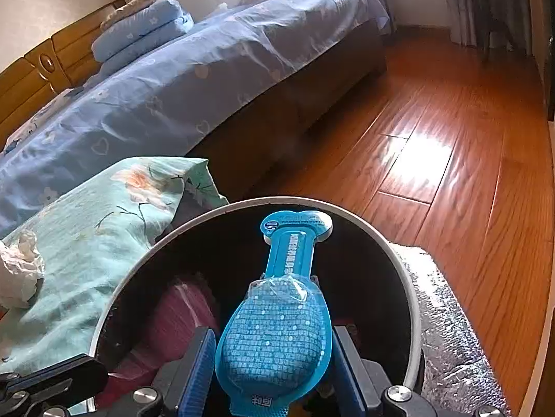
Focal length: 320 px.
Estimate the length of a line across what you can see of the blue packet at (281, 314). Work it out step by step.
Actual size ~ 3.6 cm
Edge pixels: (243, 301), (332, 333)
Size in pixels = sqrt((332 - 243)**2 + (333 - 301)**2) = 95 px
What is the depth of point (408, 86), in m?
1.192
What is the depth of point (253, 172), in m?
0.928
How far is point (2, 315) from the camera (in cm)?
23.3
